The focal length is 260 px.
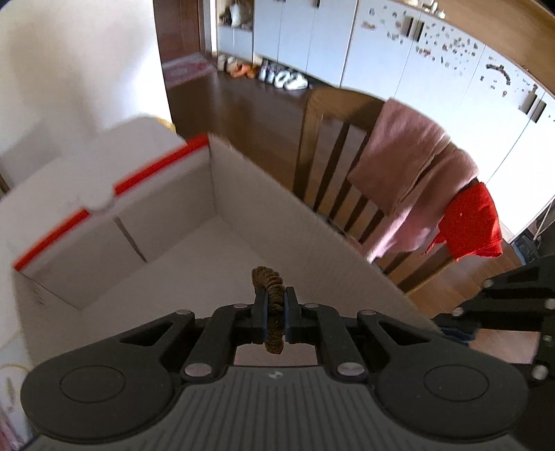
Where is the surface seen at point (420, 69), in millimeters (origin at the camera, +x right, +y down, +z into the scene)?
(871, -964, 1147)

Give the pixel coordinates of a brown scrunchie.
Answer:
(271, 298)

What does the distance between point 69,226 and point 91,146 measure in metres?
0.31

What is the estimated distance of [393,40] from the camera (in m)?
1.14

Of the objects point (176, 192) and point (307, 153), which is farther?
point (307, 153)

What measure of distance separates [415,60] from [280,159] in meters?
1.06

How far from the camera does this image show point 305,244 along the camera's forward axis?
190 millimetres

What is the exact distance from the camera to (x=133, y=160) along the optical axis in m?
0.35

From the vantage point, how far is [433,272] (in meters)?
0.48

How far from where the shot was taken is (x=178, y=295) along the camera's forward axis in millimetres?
240

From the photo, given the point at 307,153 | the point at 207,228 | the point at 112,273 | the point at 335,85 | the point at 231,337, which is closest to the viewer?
the point at 231,337

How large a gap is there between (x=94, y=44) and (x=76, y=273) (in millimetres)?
1050

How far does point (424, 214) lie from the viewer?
1.435ft

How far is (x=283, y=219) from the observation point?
0.19 m

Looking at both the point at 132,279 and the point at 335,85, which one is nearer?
the point at 132,279

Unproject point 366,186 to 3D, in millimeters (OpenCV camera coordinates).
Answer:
(198, -98, 534)

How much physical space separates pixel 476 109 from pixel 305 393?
1.68 m

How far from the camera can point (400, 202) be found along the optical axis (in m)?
0.47

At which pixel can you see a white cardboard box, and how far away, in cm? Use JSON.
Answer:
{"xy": [194, 250], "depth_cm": 26.9}
